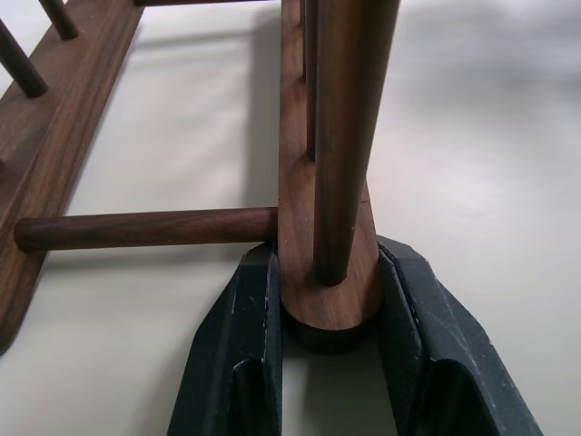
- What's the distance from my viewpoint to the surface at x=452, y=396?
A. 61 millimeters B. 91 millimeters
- A. 61 millimeters
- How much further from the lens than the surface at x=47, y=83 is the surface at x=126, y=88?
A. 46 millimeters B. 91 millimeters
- A. 46 millimeters
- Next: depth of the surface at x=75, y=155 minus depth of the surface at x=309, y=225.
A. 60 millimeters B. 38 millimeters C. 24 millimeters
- B. 38 millimeters
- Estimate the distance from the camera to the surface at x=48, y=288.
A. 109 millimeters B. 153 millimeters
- A. 109 millimeters
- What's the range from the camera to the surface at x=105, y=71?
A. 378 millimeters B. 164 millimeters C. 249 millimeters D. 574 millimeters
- B. 164 millimeters
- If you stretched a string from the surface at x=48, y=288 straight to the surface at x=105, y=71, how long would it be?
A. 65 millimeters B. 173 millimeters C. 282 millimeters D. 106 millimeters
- D. 106 millimeters
